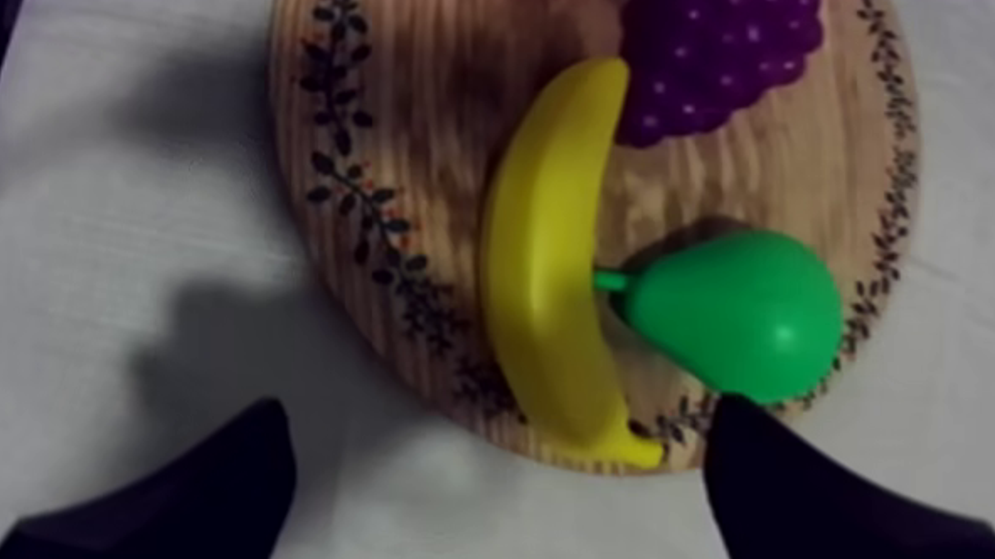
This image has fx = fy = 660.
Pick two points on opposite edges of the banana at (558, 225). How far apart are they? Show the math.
Physical size ≈ 12.2 cm
Endpoints: (546, 87), (579, 458)
Apparent size = √((579 - 546)² + (458 - 87)²) = 372 px
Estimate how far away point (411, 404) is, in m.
0.22
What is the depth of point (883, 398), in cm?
30.8
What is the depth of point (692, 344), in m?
0.21
